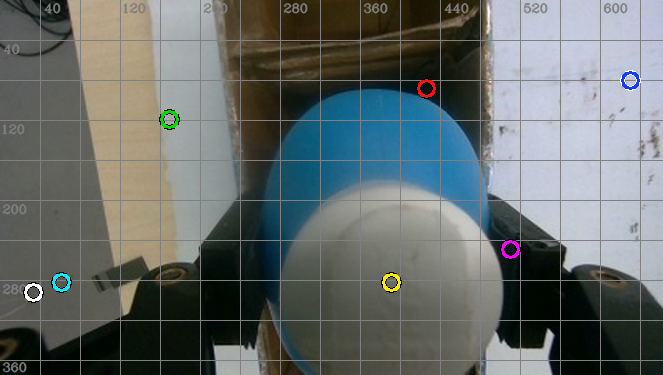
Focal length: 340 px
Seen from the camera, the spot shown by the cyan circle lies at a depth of 109.6 centimetres.
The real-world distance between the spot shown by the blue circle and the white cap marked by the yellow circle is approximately 34.1 centimetres.
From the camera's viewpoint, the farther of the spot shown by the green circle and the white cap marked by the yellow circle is the spot shown by the green circle.
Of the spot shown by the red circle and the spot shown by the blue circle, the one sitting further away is the spot shown by the blue circle.
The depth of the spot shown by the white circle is 110.8 centimetres.
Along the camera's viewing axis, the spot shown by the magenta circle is 7.7 centimetres out.
